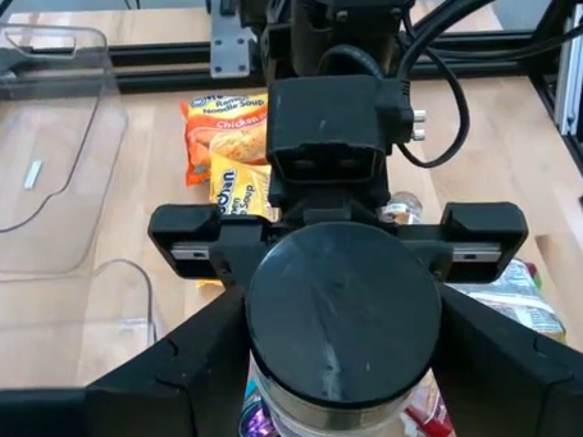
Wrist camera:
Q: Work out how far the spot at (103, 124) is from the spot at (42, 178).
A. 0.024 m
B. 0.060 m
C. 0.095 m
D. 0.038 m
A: C.
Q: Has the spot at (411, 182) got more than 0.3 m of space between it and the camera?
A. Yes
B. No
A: A.
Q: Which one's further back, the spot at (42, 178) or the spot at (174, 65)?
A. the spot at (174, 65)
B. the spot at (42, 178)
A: A.
